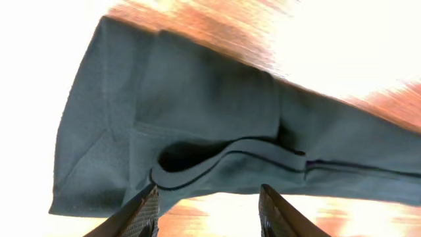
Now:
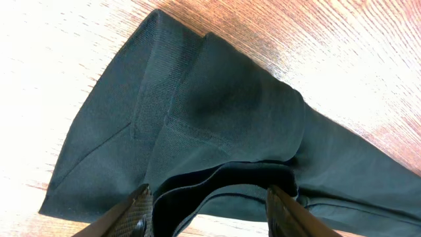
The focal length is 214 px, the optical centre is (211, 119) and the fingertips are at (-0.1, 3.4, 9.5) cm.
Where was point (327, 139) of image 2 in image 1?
[311, 112]
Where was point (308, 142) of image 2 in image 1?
[289, 118]
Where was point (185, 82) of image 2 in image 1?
[142, 86]
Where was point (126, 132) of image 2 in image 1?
[106, 136]
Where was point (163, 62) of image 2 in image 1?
[118, 69]
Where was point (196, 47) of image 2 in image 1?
[147, 48]
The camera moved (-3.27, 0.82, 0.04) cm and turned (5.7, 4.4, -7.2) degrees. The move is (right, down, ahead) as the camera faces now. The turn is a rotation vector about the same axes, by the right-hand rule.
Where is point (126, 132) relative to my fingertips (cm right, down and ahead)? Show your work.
Same point in image 1: (106, 136)
Lens distortion: small
Without the rotation = (106, 136) rotated by (-5.7, -4.4, 7.2) degrees = (81, 144)
Parallax in x = 81 - 126 = -45 px
Pixels from centre = 81 - 211 = -130 px
Depth = (focal length · move right - pixels from centre · move ahead) / parallax = (214 · (-3.27) - (-130) · 0.04) / (-45) = (-699.78 - (-5.2)) / (-45) = -694.58 / (-45) = 15.4 cm
Right of the camera = (x - centre x) · depth / focal length = (126 - 211) · 15.4 / 214 = -6.1 cm
Down from the camera = (y - centre y) · depth / focal length = (132 - 119) · 15.4 / 214 = 0.9 cm
From the fingertips = (right, down, depth) - fingertips = (-6.1, 0.9, 15.4) - (-0.1, 3.4, 9.5) = (-6.0, -2.5, 5.9) cm
Would the fingertips close on that exact spot? no
